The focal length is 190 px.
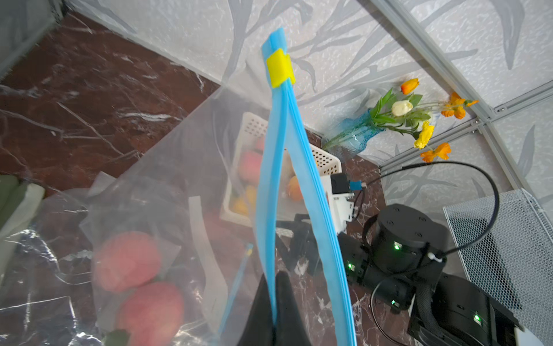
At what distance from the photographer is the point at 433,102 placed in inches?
25.15

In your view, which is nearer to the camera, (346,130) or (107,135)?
(107,135)

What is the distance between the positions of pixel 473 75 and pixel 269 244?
828mm

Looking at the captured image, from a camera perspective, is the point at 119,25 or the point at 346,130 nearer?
the point at 119,25

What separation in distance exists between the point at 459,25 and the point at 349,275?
61.4 centimetres

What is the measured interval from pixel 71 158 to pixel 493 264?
3.391 ft

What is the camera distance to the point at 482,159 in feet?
2.199

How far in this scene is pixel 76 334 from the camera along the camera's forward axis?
0.276 metres

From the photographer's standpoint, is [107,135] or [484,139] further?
[484,139]

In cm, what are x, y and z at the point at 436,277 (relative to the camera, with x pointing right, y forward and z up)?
(17.3, 20.8, -10.6)

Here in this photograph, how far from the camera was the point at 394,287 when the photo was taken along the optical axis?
0.241 m

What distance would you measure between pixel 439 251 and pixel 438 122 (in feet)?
2.389

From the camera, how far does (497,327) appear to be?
0.669 ft

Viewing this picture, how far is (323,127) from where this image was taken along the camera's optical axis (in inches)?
30.24

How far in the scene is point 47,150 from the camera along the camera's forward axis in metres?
0.332

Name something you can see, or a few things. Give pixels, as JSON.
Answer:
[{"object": "yellow slider", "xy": [279, 69]}]

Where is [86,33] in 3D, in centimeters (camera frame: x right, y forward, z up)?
(-43.0, 43.9, 29.5)

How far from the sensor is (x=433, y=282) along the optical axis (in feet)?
0.693
